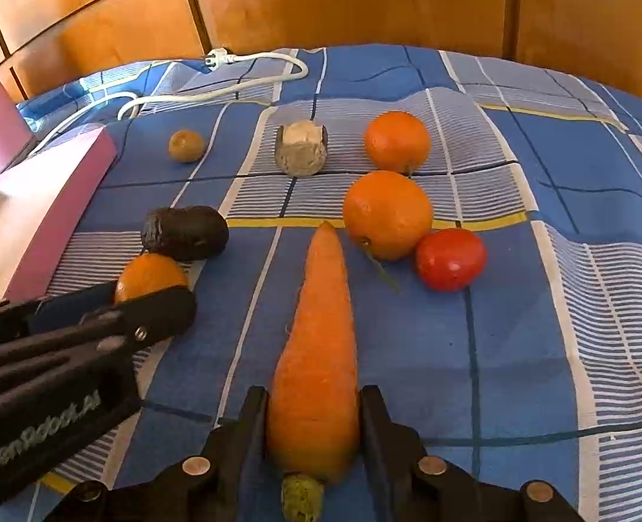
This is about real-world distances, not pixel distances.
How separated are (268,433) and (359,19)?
1.462ft

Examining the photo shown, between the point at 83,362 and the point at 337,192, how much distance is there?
0.162 metres

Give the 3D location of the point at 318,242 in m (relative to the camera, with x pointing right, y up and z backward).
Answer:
(-0.001, 0.008, -0.156)

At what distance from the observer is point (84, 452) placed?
11.0 cm

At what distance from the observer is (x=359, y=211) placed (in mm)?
153

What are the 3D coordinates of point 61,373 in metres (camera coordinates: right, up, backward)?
(-0.055, -0.022, -0.061)

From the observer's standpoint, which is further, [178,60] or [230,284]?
[178,60]

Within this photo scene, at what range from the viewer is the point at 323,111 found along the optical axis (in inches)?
10.79

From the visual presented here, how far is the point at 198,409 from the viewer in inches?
4.86

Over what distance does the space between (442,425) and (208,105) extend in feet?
1.000

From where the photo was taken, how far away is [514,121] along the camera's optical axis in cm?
24.6

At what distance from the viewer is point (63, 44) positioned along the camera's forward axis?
38.7 centimetres

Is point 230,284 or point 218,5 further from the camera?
point 218,5

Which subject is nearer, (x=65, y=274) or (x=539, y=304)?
(x=539, y=304)

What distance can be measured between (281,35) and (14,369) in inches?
18.10

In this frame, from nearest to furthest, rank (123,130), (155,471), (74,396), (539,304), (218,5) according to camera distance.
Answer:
1. (74,396)
2. (155,471)
3. (539,304)
4. (123,130)
5. (218,5)

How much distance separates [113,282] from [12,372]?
3.80 inches

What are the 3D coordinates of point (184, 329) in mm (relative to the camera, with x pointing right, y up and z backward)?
(-56, -27, -139)

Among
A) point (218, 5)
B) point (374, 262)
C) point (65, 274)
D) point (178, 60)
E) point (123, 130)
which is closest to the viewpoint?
point (374, 262)

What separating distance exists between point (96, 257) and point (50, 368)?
15.5 cm

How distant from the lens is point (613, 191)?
18.4 cm

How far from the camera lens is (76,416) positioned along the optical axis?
58 mm

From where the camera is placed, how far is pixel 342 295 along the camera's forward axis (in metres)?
0.136
